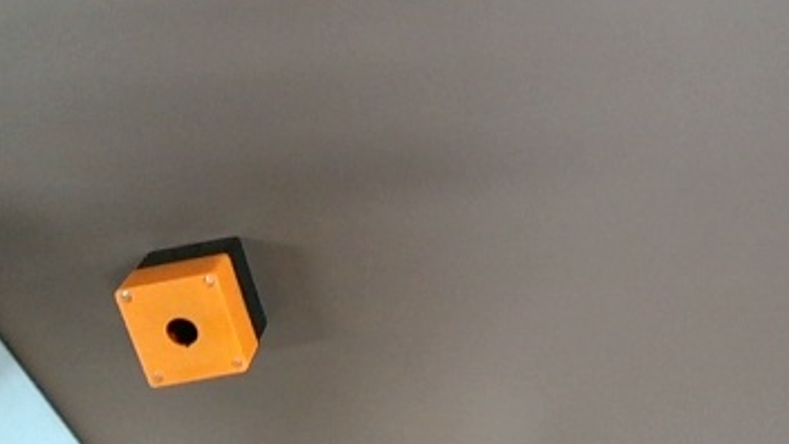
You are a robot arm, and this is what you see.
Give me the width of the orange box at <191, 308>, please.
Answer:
8.8 centimetres
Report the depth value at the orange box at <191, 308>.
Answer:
58.8 centimetres
